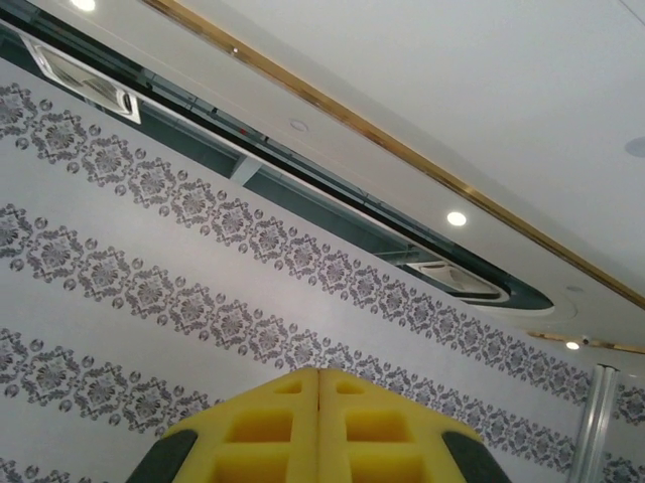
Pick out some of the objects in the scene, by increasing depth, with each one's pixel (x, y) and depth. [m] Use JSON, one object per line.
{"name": "silver metal pole", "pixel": [588, 460], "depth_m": 0.763}
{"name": "round recessed ceiling light", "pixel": [636, 148], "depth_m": 1.650}
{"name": "round recessed ceiling light", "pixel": [457, 218], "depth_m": 2.919}

